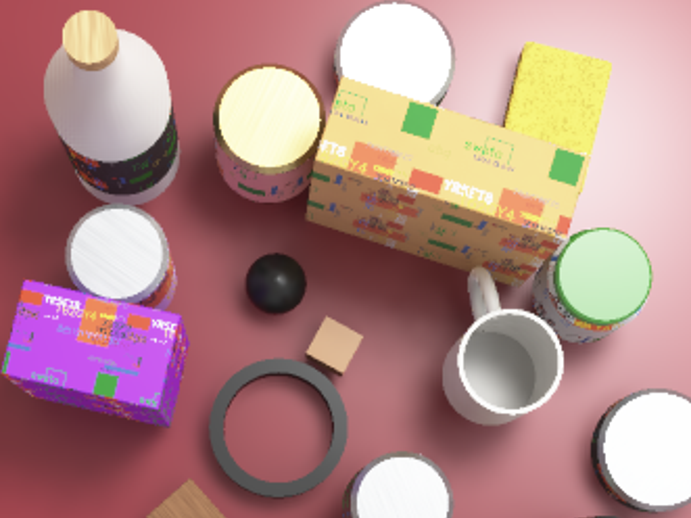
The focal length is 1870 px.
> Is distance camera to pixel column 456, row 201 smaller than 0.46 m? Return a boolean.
false
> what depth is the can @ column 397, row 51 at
1.3 m
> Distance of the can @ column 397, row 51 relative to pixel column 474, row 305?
0.2 m
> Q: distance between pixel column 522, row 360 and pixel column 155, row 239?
0.3 m
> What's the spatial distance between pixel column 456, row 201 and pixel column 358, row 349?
0.2 m
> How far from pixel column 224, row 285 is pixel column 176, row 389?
0.1 m
